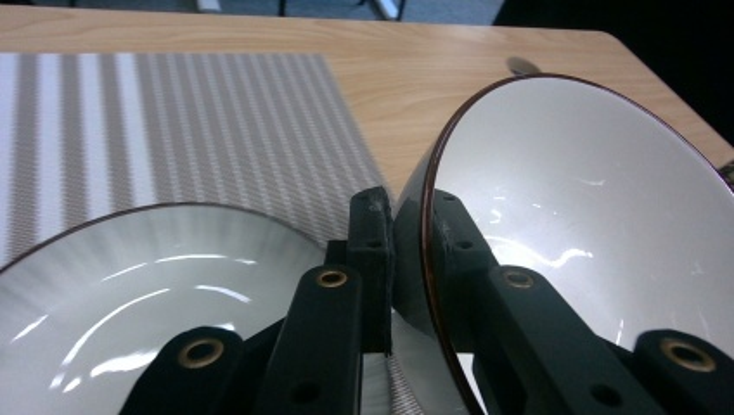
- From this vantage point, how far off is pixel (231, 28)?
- Approximately 13.0 inches.
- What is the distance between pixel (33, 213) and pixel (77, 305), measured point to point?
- Approximately 2.6 inches.
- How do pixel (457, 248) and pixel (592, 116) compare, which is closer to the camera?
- Pixel (457, 248).
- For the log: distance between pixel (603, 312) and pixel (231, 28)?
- Approximately 13.7 inches.
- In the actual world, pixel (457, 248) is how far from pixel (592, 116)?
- Approximately 4.5 inches.
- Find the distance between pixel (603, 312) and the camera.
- Approximately 6.7 inches.
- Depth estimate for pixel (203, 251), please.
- Approximately 7.8 inches.
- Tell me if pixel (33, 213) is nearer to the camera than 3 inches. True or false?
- False.
